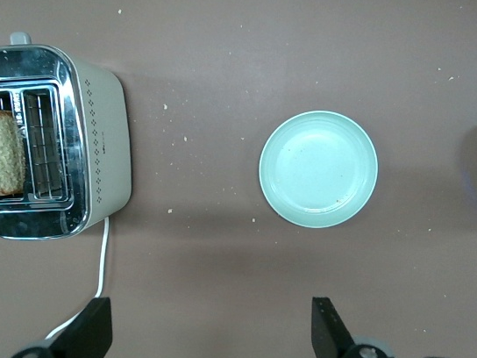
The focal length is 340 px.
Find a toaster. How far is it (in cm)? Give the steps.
Location: (65, 101)
Edges: (33, 44), (63, 237)
Apparent size = sqrt((63 - 33)**2 + (237 - 44)**2) = 195 px
True size ~ 24.4 cm
Distance from the camera = focal length * true size / apparent size = 340 * 24.4 / 195 = 42.5 cm
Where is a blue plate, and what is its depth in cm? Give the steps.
Location: (317, 167)
Edges: (259, 169), (377, 169)
Apparent size = 377 - 259 = 118 px
True size ~ 19.7 cm
Distance from the camera = focal length * true size / apparent size = 340 * 19.7 / 118 = 56.8 cm
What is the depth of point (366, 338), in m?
0.629
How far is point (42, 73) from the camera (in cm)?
41.2
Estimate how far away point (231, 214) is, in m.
0.611
